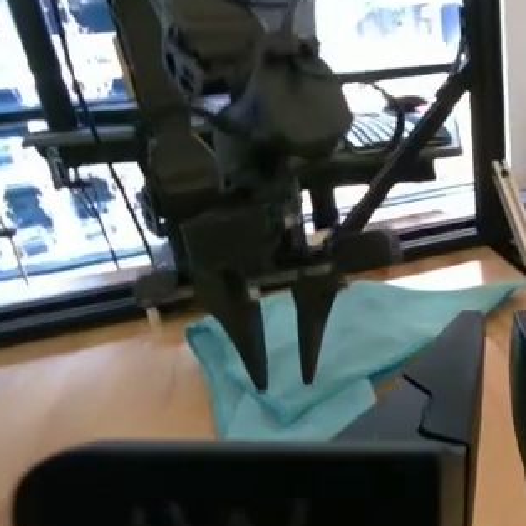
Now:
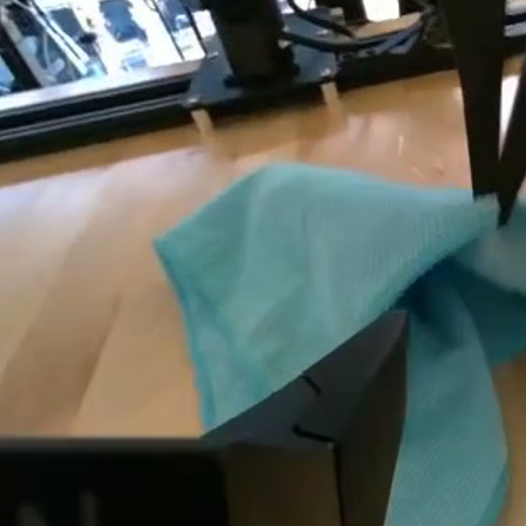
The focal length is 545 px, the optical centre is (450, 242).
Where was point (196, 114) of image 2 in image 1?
[149, 311]
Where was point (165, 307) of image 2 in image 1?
hidden
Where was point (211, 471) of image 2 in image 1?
on the gripper
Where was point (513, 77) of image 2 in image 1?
[387, 282]
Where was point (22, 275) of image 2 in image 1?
[8, 436]
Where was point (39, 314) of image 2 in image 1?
[27, 461]
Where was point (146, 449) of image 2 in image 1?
on the gripper
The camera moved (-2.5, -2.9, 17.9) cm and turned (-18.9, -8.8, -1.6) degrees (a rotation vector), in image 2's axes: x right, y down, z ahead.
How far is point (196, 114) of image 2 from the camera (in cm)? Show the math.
In image 1: (149, 311)
Lens distortion: small
Without the rotation = (149, 311) rotated by (18.9, 8.8, 1.6) degrees = (248, 123)
Parallax in x = 248 - 196 = 52 px
Pixels from centre = 248 - 450 = -202 px
Depth = (focal length * move right - pixels from centre * move ahead) / parallax = (545 * (-2.5) - (-202) * 17.9) / 52 = (-1362.5 - (-3615.8)) / 52 = 2253.3 / 52 = 43.3 cm
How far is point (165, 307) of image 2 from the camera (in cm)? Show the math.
In image 1: hidden, so can't triangulate
Estimated depth: about 28.4 cm
